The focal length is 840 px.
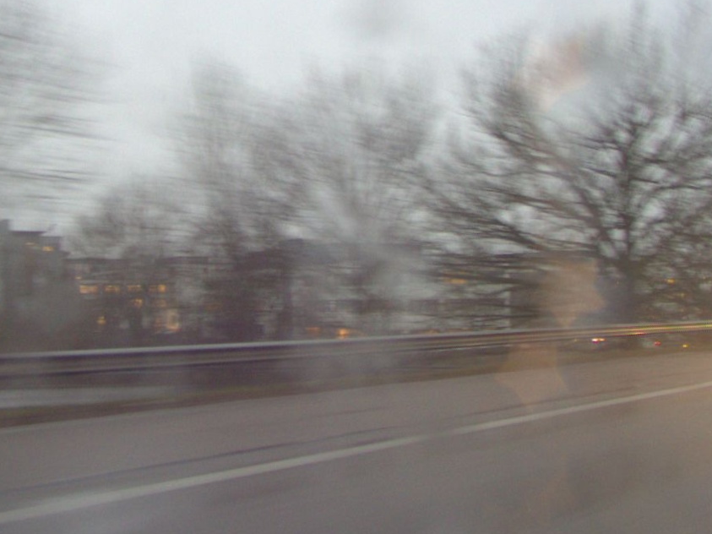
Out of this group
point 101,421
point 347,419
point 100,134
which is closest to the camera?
point 101,421

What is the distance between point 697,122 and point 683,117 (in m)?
0.50

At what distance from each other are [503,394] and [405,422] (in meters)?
3.35

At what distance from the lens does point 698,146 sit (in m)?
29.5

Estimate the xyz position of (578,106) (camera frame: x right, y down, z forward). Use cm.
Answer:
(725, -520, 3032)

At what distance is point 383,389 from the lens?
13.2 meters

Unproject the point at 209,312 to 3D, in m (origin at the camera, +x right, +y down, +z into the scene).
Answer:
(-3.69, 1.08, 20.66)

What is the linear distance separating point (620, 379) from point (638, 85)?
44.3 ft

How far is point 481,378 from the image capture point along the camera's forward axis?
15.1m

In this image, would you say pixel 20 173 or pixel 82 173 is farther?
pixel 82 173

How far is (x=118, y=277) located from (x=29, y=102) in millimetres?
26342

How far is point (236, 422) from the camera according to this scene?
9463mm

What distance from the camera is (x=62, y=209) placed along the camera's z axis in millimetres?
15587

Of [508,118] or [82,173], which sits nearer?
[82,173]

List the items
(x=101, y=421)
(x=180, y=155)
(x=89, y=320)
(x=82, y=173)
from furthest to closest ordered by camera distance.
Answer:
(x=89, y=320) → (x=180, y=155) → (x=82, y=173) → (x=101, y=421)

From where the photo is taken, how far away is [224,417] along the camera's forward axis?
9.73 metres

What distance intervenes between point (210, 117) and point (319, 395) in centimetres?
1100

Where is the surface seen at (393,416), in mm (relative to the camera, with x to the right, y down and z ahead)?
(414, 1742, 10395)

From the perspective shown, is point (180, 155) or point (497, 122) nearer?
point (180, 155)

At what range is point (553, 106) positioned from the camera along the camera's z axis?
27.6m

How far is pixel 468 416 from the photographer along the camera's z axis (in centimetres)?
1053

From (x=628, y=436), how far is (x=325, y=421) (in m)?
3.12

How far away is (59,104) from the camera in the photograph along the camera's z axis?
15.3 metres
